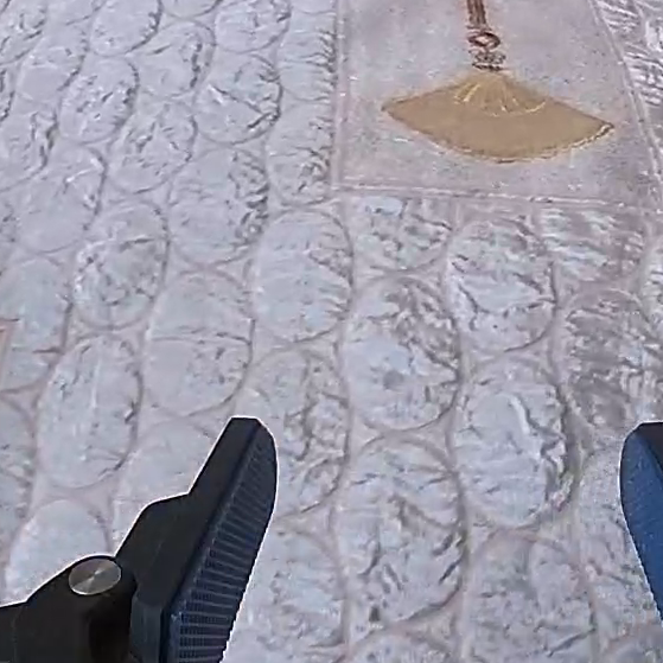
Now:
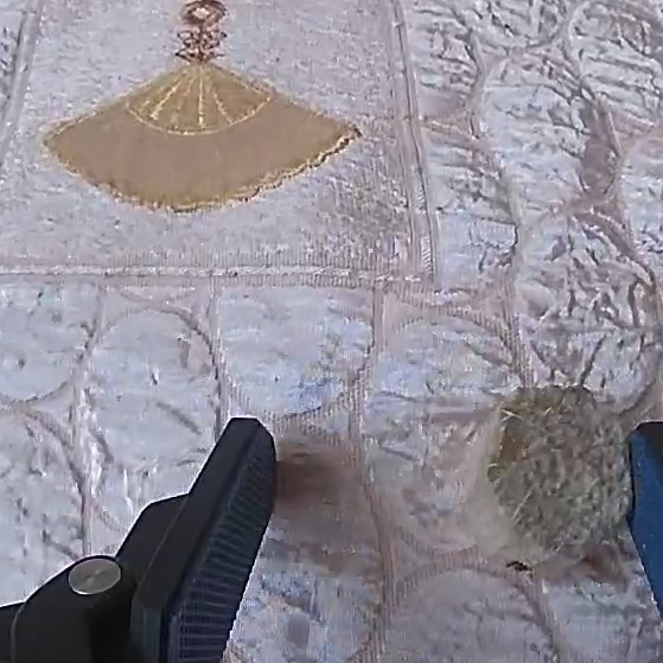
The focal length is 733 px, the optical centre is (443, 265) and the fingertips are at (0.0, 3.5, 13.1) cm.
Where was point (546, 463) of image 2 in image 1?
out of view
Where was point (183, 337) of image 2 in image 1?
[520, 235]
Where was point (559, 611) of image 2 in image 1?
out of view
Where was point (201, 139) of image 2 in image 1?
[507, 118]
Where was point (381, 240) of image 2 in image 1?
[638, 189]
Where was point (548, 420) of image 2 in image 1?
out of view
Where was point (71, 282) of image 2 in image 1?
[428, 198]
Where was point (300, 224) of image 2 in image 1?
[588, 174]
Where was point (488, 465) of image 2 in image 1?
out of view
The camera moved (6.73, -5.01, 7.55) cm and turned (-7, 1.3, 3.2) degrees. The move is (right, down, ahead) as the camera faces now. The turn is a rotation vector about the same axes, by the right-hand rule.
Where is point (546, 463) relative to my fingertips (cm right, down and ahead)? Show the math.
Same point in image 1: out of view, so can't triangulate
Depth ≈ 11.1 cm
Right of the camera = (x - centre x) · depth / focal length = (546 - 443) · 11.1 / 733 = 1.6 cm
Down from the camera = (y - centre y) · depth / focal length = (463 - 265) · 11.1 / 733 = 3.0 cm
From the fingertips = (right, down, depth) - fingertips = (1.6, 3.0, 11.1) - (0.0, 3.5, 13.1) = (1.6, -0.5, -2.0) cm
Between the fingers? yes
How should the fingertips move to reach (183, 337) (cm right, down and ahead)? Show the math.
Same point in image 1: (520, 235)
Lens distortion: small
Corrected for the turn = (520, 235) rotated by (7, -1.3, -3.2) degrees = (500, 141)
Shift in x = 500 - 183 = 317 px
Pixels from centre = 500 - 443 = 57 px
Depth = (focal length · move right - pixels from centre · move ahead) / shift = (733 · 6.73 - 57 · 7.55) / 317 = (4933.09 - 430.35) / 317 = 4502.74 / 317 = 14.2 cm
Right of the camera ≈ -5.3 cm
Down from the camera ≈ 1.5 cm
From the fingertips = (right, down, depth) - fingertips = (-5.3, 1.5, 14.2) - (0.0, 3.5, 13.1) = (-5.3, -2.0, 1.1) cm
Between the fingers? no
